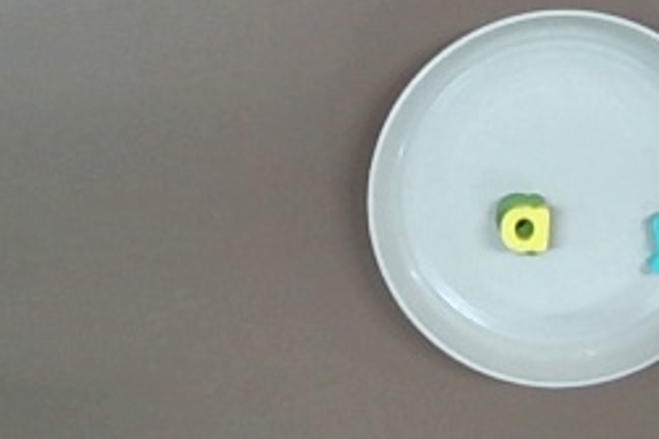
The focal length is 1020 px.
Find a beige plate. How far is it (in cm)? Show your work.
Location: (540, 330)
Edges: (562, 11), (562, 388)
Apparent span = 388 - 11 = 377 px
True span ≈ 19.9 cm
Depth = focal length * true span / apparent span = 1020 * 19.9 / 377 = 53.8 cm
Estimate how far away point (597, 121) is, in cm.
52.9
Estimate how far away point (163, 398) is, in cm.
56.7
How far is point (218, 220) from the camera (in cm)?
54.4
